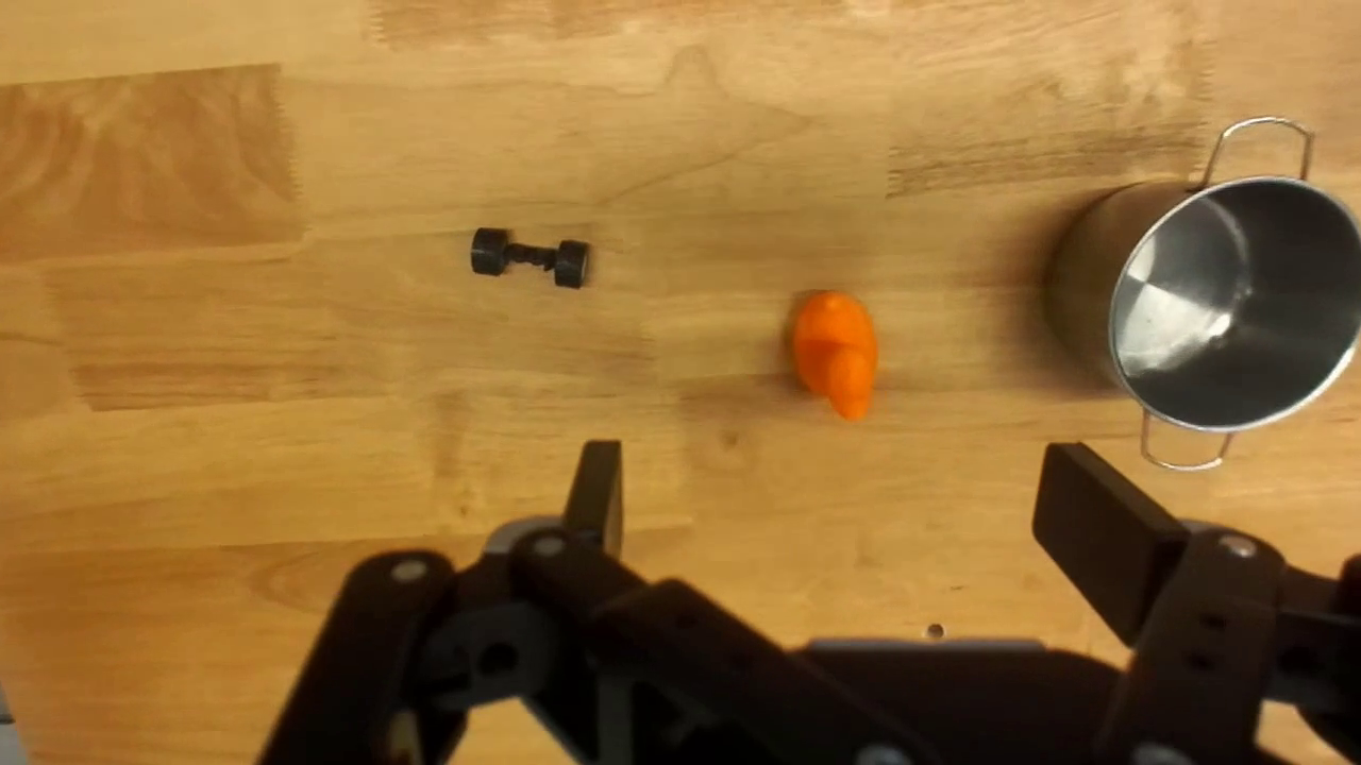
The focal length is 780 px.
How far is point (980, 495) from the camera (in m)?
0.388
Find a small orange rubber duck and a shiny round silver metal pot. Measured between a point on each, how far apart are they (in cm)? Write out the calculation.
Small orange rubber duck: at (832, 345), depth ≈ 33.5 cm
Shiny round silver metal pot: at (1092, 287), depth ≈ 31.5 cm
Gap in the image plane ≈ 10.4 cm
Depth gap = 33.5 − 31.5 = 2.0 cm
Total distance = √(gap in the image plane² + depth gap²) = √(10.4² + 2.0²) = 10.6 cm
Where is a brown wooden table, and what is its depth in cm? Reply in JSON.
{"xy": [320, 469], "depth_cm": 40.1}
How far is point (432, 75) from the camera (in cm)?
34.4
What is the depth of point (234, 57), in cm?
34.5
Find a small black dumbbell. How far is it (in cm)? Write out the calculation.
Location: (532, 254)
Edge pixels: (470, 248), (588, 266)
Size in the image = √((588 − 470)² + (266 − 248)²) = 119 px
True size ≈ 5.3 cm
Depth = focal length × true size / size in the image = 780 × 5.3 / 119 = 34.7 cm
